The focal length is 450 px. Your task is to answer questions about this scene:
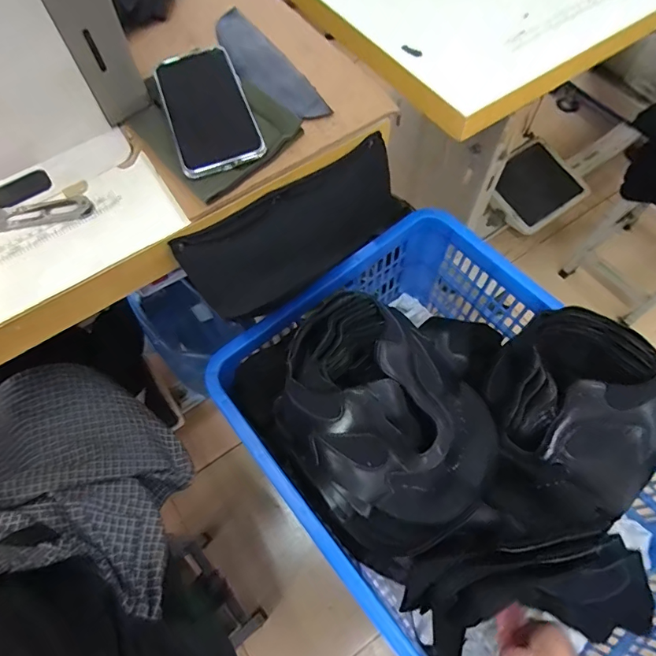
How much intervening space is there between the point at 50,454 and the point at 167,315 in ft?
0.744

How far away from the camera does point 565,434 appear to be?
0.499 m

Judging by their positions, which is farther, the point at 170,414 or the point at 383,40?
the point at 170,414

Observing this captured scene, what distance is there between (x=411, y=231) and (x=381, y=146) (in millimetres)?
190

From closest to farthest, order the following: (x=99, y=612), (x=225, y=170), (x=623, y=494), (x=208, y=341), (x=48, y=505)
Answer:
(x=99, y=612) → (x=225, y=170) → (x=48, y=505) → (x=623, y=494) → (x=208, y=341)

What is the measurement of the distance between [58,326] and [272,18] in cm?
42.7

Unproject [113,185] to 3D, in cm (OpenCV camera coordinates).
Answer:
(-21.2, -14.1, 43.6)

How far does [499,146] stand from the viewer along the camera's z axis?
0.802 m

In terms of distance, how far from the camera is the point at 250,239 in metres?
0.445

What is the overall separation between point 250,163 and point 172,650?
1.387 ft

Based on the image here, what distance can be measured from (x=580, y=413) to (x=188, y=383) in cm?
52.0

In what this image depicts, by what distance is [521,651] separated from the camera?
0.465 metres

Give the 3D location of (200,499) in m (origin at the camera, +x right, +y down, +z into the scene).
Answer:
(-0.300, 0.403, 1.050)

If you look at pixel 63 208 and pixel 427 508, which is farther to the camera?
pixel 427 508

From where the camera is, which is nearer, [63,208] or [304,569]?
[63,208]

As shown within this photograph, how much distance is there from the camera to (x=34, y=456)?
18.80 inches

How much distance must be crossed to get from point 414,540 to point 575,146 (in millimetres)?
1324

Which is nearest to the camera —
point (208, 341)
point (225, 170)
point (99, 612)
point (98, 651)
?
point (98, 651)

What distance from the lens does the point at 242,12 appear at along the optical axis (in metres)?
0.522

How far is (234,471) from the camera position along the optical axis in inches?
42.44

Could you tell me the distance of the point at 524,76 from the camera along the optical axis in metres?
0.492

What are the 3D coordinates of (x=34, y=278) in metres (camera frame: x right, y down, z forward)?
(-0.283, -0.048, 0.425)

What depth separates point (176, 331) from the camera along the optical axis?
2.175 feet
